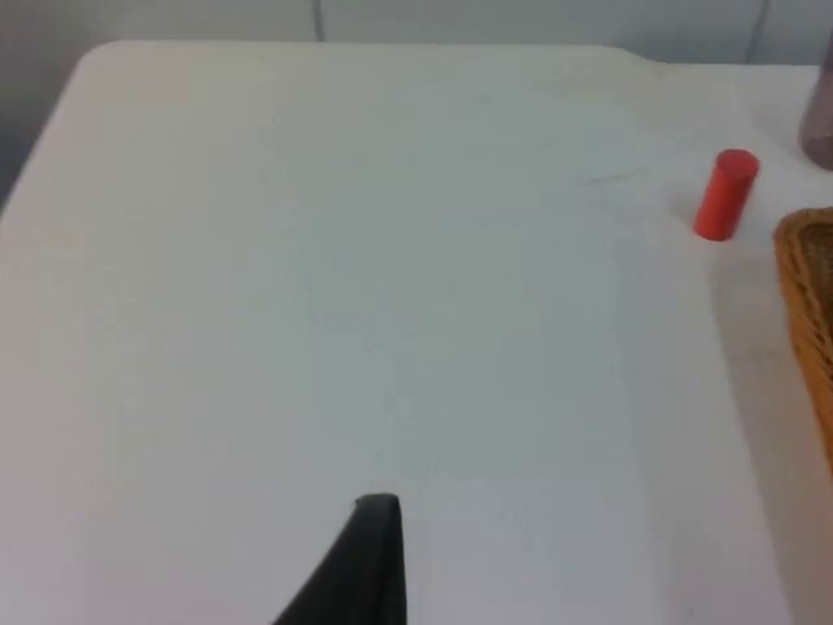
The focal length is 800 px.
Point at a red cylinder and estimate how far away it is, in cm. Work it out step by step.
Position in the image: (725, 194)
Opposite edges: (710, 239), (742, 150)
Apparent size = sqrt((742 - 710)^2 + (239 - 150)^2) = 95 px
Actual size: about 6.6 cm
Depth = focal length * actual size / apparent size = 800 * 6.6 / 95 = 55.6 cm
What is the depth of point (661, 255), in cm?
57.9
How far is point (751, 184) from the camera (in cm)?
55.6
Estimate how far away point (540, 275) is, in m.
0.565
